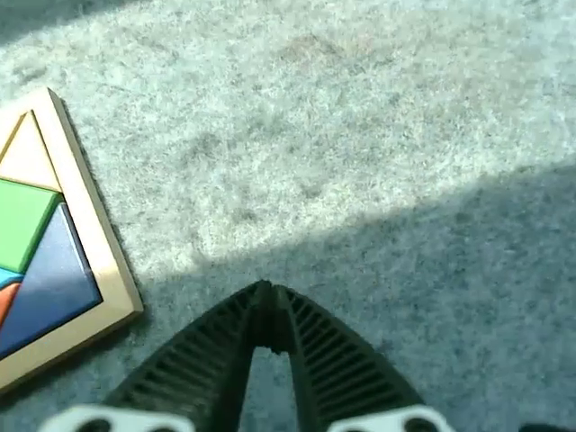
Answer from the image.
From the viewpoint of this photo, point (21, 208) is 17 centimeters away.
The estimated distance from point (283, 108) to point (21, 208) is 12 centimeters.
The camera depth at point (296, 308) is 12 centimeters.
distance from point (116, 115) to point (299, 88) is roughly 8 centimeters
Point (481, 294) lies at roughly 14 centimeters from the camera.
Along the camera's viewing axis, point (553, 295) is 14 centimeters out.
